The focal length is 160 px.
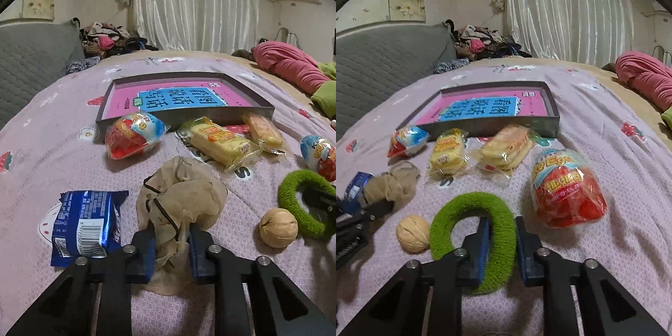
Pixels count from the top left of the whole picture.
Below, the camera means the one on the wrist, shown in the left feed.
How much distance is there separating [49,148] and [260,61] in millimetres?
1100

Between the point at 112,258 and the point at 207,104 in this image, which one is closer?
the point at 112,258

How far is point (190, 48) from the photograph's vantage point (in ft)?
6.586

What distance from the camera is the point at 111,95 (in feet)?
1.045

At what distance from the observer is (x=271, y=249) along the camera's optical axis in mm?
94

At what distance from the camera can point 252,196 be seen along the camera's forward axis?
5.29 inches

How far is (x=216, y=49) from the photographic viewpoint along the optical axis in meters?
2.099

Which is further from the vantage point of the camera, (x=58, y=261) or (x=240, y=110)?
(x=240, y=110)

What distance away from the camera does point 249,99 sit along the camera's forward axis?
0.301 metres

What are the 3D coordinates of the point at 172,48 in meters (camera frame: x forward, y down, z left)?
(1.927, -1.807, -0.044)

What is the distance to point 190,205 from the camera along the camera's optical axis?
91mm

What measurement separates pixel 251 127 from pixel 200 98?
15.3 cm

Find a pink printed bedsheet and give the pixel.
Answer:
[34, 155]

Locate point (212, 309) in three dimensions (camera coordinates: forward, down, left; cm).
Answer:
(7.1, 9.2, -2.8)

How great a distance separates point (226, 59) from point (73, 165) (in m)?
1.213

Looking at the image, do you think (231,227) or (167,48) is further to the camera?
(167,48)

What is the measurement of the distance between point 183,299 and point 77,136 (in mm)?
255

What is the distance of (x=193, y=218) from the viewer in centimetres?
9.0
